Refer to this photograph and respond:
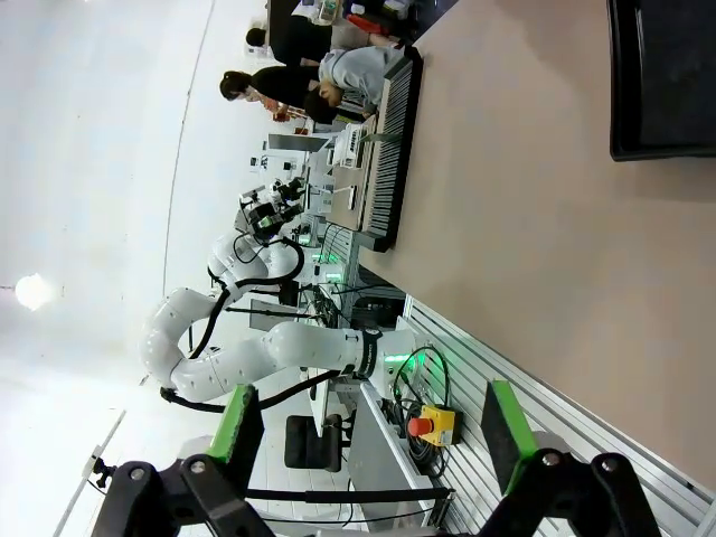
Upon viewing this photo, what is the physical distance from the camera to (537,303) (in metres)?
0.40

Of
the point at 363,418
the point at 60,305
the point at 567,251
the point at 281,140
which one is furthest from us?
the point at 60,305

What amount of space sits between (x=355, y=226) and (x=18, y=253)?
5.01 metres

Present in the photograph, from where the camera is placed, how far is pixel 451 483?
2.555 feet

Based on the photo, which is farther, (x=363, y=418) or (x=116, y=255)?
(x=116, y=255)

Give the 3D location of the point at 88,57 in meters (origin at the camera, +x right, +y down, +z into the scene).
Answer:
(-3.449, -2.812, 3.719)

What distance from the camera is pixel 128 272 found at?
4591 millimetres

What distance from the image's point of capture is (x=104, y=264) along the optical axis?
447.0 cm

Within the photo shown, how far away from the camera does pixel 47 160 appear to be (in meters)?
3.90

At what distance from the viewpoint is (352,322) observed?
225.9cm

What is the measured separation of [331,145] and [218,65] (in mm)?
2526

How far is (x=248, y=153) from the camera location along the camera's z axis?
4608 millimetres

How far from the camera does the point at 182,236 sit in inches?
183.65

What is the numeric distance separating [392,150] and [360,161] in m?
1.20

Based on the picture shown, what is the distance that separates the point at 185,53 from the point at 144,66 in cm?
53.7

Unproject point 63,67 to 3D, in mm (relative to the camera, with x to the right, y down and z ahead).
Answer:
(-3834, -2725, 3640)

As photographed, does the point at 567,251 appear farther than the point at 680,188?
Yes
